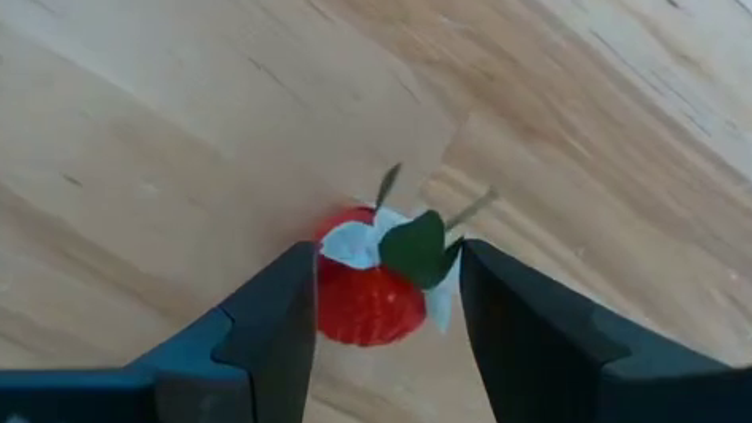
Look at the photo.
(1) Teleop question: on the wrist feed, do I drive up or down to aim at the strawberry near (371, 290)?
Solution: down
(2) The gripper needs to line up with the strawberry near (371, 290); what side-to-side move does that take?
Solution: left: 5 millimeters
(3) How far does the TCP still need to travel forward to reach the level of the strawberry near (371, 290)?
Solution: 10 millimeters
